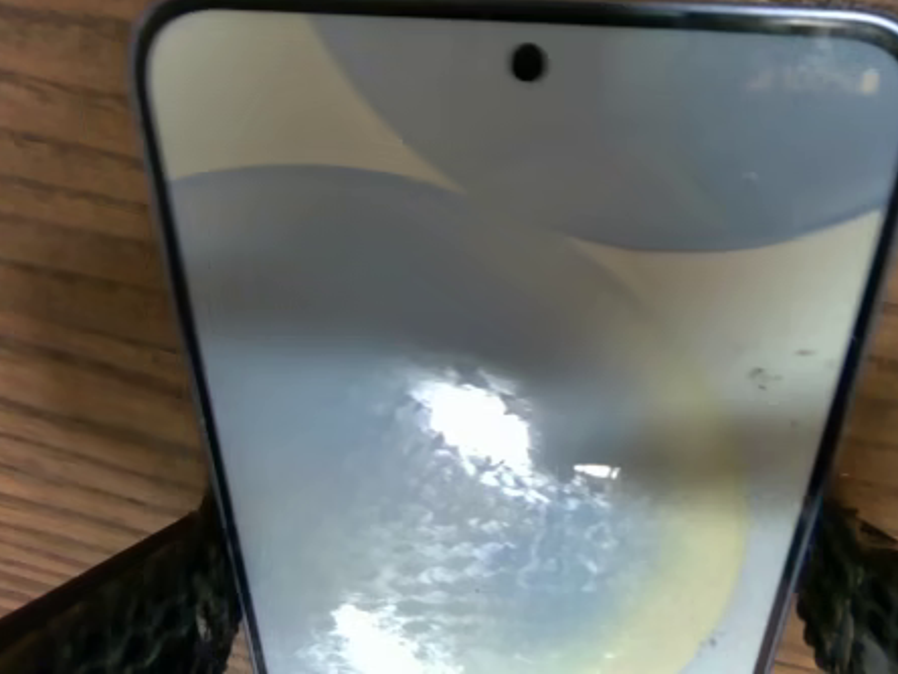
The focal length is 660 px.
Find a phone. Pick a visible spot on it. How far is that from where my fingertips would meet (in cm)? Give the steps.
Where the fingertips would meet: at (527, 543), depth ~ 9.5 cm
Phone: at (528, 207), depth ~ 6.3 cm
Ahead = object depth - fingertip depth = 6.3 - 9.5 = -3.2 cm
Right of the fingertips ~ 0.1 cm
Down from the fingertips ~ -4.4 cm
Total distance = sqrt(ahead**2 + right**2 + down**2) = sqrt((-3.2)**2 + 0.1**2 + (-4.4)**2) = 5.4 cm
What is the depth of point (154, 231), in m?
0.08
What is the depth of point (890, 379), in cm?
8.4
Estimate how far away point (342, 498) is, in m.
0.08
